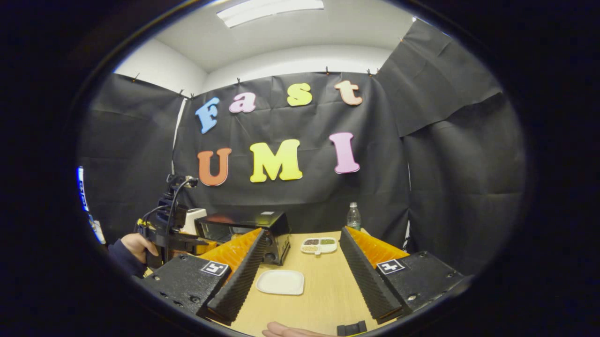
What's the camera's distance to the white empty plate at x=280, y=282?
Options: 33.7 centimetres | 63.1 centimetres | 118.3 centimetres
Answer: 33.7 centimetres
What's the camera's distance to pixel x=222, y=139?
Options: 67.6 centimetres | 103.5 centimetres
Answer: 103.5 centimetres
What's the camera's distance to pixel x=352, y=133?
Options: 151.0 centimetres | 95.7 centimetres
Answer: 95.7 centimetres
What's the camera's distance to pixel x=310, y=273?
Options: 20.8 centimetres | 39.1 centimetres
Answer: 39.1 centimetres
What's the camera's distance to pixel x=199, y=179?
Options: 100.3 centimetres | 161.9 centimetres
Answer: 100.3 centimetres
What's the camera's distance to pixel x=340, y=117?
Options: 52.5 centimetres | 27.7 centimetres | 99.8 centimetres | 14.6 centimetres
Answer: 99.8 centimetres
